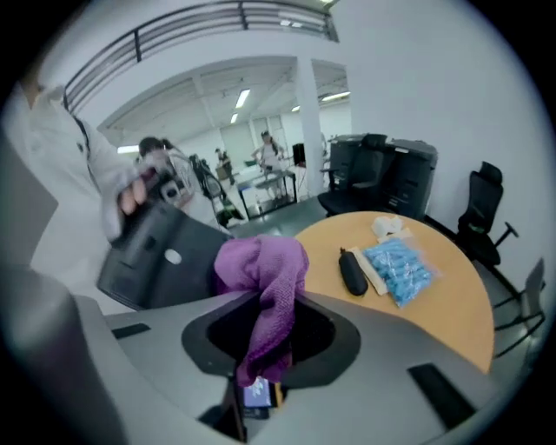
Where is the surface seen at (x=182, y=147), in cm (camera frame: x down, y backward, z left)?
(-312.6, -421.0, 368.7)

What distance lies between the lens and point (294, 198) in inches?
93.10

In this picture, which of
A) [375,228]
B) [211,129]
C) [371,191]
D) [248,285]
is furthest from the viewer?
[211,129]

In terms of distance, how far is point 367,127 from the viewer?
1599 mm

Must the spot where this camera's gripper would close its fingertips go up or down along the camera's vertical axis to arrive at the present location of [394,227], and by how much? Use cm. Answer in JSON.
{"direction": "up", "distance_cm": 4.0}

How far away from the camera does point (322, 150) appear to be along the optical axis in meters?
2.01

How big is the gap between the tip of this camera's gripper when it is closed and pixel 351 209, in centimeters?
129.4

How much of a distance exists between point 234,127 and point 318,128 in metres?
4.29

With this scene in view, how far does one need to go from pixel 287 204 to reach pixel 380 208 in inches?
58.80

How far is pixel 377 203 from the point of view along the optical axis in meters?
1.22

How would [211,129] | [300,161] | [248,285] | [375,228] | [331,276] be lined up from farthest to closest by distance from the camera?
[211,129], [300,161], [375,228], [331,276], [248,285]

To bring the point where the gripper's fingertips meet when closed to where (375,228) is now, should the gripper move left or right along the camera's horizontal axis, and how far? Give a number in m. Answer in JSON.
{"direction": "right", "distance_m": 0.481}

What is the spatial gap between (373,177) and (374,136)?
439mm

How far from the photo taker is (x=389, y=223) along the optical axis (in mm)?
465

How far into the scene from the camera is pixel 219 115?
11.347 ft

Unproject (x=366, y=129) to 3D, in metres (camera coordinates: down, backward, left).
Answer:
(-1.601, -1.654, -1.560)

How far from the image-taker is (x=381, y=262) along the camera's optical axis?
0.38m

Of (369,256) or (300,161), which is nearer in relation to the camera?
(369,256)

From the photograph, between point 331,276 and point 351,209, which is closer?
point 331,276

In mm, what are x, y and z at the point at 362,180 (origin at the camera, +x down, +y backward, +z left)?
(-529, -1350, -1064)

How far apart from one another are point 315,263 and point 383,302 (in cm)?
27.4

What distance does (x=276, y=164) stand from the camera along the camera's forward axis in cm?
232.8

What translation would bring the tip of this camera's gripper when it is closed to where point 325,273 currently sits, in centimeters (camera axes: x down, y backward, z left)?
(12.6, -33.6, -19.4)

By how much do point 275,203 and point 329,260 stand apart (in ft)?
6.60

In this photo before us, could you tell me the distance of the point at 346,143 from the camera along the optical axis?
1380 millimetres

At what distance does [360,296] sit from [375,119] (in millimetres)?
2509
